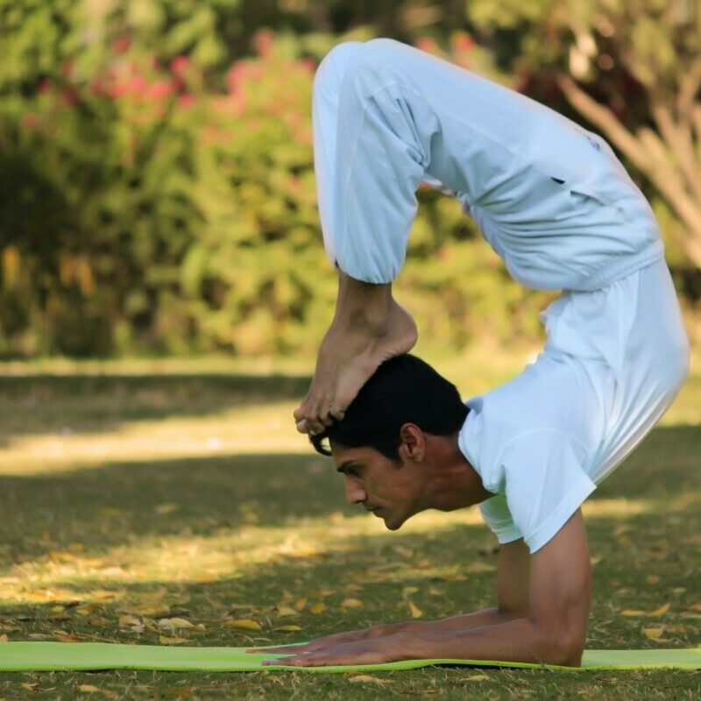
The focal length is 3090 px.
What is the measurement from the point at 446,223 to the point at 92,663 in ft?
69.1

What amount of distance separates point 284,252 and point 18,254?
2371 mm

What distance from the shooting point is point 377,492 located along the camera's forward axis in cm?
746

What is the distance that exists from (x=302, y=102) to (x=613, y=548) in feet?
52.9

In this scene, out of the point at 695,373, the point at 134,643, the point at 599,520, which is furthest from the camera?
the point at 695,373

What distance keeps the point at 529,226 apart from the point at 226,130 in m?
20.1

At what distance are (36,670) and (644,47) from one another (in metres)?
19.5

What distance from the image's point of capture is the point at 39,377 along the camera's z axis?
2412cm

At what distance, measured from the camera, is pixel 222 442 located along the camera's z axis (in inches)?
750

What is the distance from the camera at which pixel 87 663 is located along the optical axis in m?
7.32

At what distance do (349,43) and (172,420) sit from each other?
13.5 m

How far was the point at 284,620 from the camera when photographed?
902 cm

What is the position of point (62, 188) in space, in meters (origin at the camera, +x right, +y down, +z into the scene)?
(-2.55, -1.43, 27.37)

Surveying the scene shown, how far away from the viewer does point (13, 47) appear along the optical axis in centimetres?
2909

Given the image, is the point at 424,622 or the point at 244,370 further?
the point at 244,370

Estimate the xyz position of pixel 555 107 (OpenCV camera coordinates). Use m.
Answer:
(1.97, -2.34, 29.69)

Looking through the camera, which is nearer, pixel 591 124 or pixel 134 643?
pixel 134 643

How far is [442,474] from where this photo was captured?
24.5ft

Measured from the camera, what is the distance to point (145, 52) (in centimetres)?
3775

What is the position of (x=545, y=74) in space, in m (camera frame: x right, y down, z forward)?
(1.83, -2.58, 28.95)

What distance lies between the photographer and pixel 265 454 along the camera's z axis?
18.0 meters

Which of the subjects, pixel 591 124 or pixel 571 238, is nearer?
pixel 571 238

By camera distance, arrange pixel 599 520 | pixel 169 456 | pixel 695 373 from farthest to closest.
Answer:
pixel 695 373, pixel 169 456, pixel 599 520
